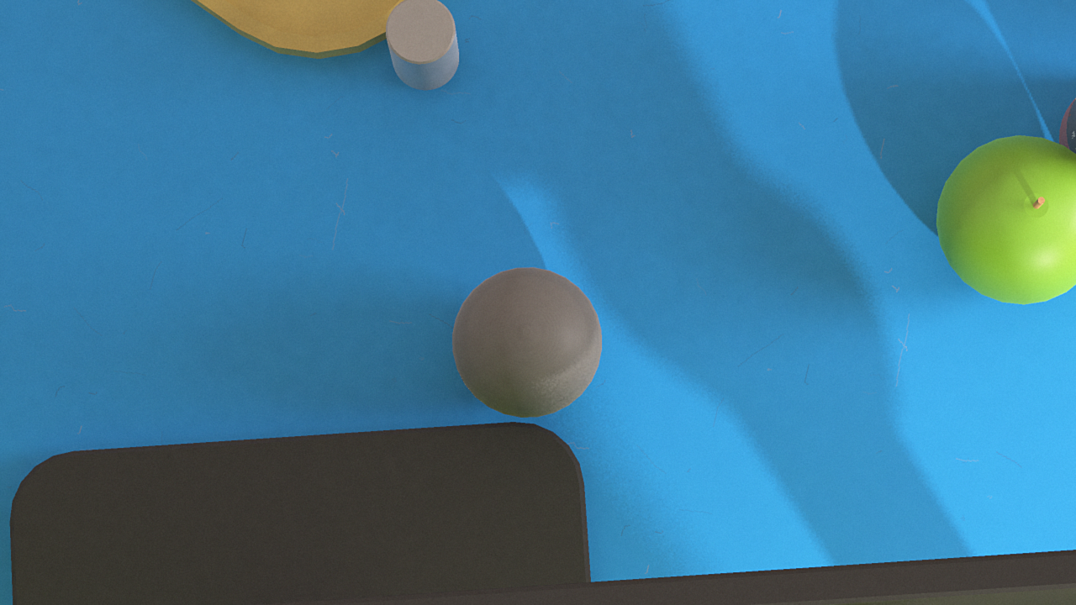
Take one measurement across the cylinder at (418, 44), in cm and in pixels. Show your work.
Physical span ≈ 2.6 cm
Edge pixels: (389, 48), (457, 39)
Span in pixels = sqrt((457 - 389)^2 + (48 - 39)^2) = 69 px
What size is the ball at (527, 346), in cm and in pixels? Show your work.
Physical span ≈ 5.6 cm
Edge pixels: (527, 267), (527, 417)
Span in pixels = 417 - 267 = 150 px
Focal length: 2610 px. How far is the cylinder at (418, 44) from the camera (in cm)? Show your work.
Depth = focal length * physical span / span in pixels = 2610 * 2.6 / 69 = 98.3 cm
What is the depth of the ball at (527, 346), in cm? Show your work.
Depth = focal length * physical span / span in pixels = 2610 * 5.6 / 150 = 97.4 cm
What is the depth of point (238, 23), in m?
1.024
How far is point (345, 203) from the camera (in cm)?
102.4
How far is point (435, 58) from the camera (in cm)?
98.6
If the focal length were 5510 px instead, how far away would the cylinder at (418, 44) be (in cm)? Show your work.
Depth = focal length * physical span / span in pixels = 5510 * 2.6 / 69 = 207.6 cm
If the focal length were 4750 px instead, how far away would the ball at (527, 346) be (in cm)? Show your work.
Depth = focal length * physical span / span in pixels = 4750 * 5.6 / 150 = 177.3 cm
